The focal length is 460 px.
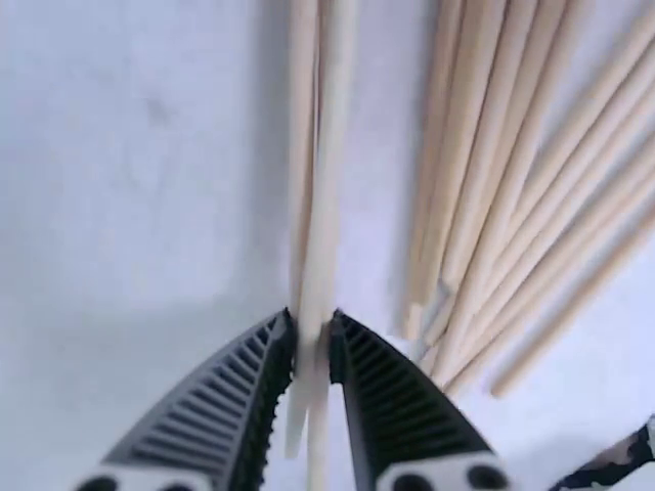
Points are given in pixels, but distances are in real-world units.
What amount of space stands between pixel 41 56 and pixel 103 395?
104mm

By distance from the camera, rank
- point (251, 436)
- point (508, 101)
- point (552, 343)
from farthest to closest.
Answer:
point (552, 343) → point (508, 101) → point (251, 436)

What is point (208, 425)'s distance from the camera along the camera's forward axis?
89 millimetres

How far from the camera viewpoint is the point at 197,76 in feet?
0.364

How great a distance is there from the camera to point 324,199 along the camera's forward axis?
0.121 m

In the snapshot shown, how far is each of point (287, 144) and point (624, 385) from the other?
157mm

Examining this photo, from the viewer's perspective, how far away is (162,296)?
0.138 meters

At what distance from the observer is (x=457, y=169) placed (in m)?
0.127

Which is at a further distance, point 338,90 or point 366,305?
point 366,305

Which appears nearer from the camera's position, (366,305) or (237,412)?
(237,412)

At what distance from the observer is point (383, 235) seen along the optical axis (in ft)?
0.447

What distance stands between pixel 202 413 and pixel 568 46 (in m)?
0.121

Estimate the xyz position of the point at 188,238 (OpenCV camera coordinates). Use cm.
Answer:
(-4.0, -0.2, 13.0)

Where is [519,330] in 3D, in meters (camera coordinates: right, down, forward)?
(0.065, 0.029, 0.158)

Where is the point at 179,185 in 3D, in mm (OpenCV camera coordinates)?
(-40, -16, 123)

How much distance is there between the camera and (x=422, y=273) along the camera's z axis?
143mm

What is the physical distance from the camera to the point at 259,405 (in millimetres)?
96

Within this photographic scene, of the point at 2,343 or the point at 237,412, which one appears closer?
the point at 237,412

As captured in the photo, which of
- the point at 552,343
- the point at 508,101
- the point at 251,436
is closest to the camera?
the point at 251,436

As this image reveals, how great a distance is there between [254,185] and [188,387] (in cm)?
5.5

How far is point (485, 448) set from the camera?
8.2 centimetres

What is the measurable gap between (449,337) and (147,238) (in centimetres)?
10.0

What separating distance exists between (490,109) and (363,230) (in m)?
0.047
